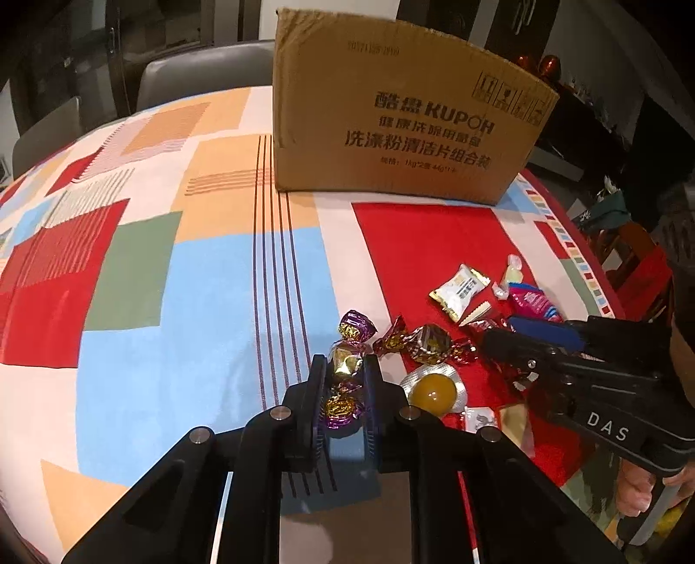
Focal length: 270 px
nearer item, the point at <229, 95> vs the point at <259, 418>: The point at <259, 418>
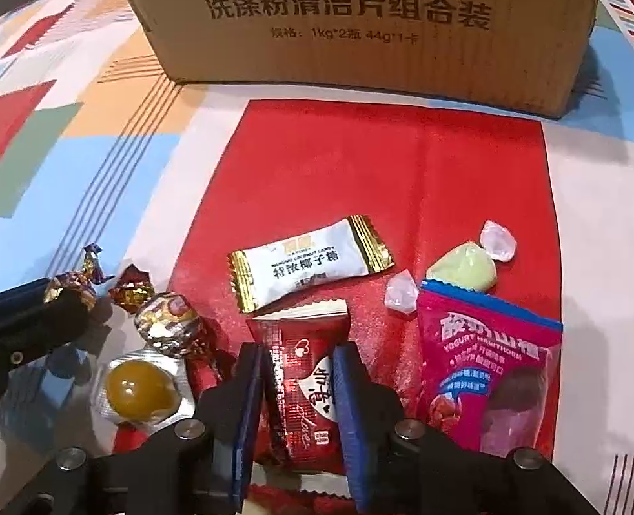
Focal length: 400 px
nearer item, the point at <602, 173> vs the point at <149, 166>: The point at <602, 173>
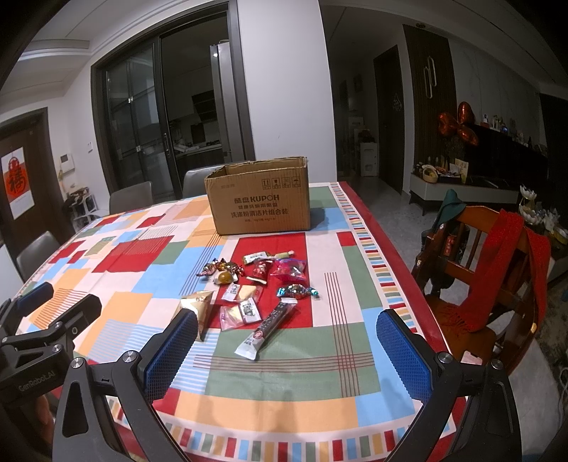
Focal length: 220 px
nearer item, the point at <425, 209> vs the point at <216, 161>: The point at <425, 209>
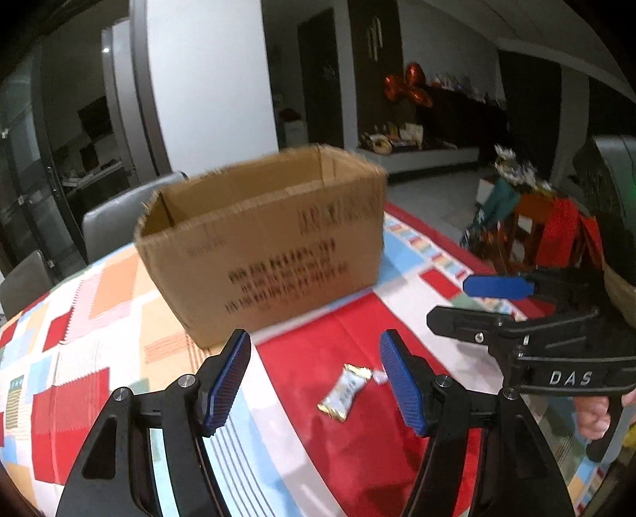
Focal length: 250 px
nearer item, the point at <334, 182> vs the point at <397, 119>: The point at <334, 182>
